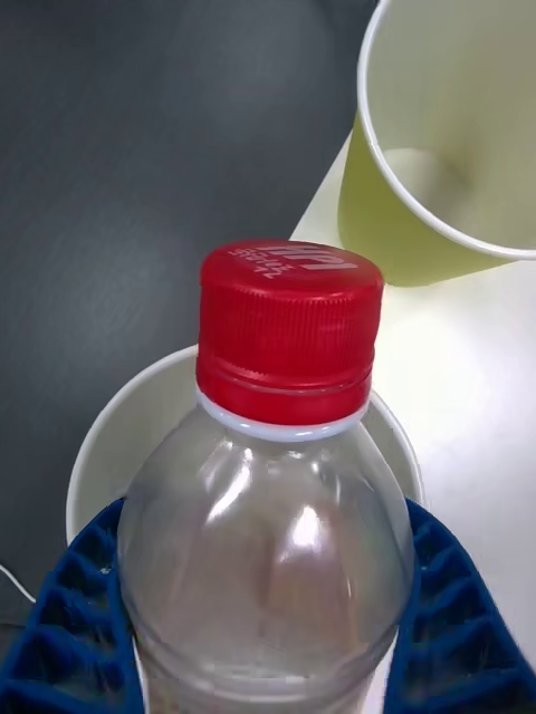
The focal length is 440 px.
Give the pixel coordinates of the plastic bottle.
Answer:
[269,537]

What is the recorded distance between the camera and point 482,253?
26.3cm

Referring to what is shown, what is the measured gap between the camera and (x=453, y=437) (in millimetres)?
487

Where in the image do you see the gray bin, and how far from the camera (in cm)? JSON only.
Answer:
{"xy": [96, 456], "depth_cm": 26.1}

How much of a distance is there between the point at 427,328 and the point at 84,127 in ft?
4.016

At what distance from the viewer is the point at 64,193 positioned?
4.133ft

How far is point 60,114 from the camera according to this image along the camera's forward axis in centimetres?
126.4

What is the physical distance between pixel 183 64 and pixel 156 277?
62.0 centimetres

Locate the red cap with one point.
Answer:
(290, 328)

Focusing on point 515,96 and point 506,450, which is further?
point 506,450

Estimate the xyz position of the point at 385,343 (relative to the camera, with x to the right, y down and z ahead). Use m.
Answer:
(0.133, -0.018, 0.489)

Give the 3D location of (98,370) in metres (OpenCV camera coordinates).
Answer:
(-0.472, 0.033, 1.236)

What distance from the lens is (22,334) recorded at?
4.120 ft

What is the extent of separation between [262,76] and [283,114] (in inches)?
4.81

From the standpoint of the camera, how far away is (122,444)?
0.950 feet

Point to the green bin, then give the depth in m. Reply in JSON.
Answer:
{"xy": [448, 144], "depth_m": 0.464}

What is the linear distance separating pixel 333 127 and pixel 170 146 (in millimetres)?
471

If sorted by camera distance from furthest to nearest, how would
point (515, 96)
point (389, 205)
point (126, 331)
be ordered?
point (126, 331) > point (515, 96) > point (389, 205)

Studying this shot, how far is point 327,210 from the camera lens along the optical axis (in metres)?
0.490

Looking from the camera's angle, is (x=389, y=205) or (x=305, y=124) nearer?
(x=389, y=205)

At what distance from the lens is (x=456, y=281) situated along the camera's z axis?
1.616 ft
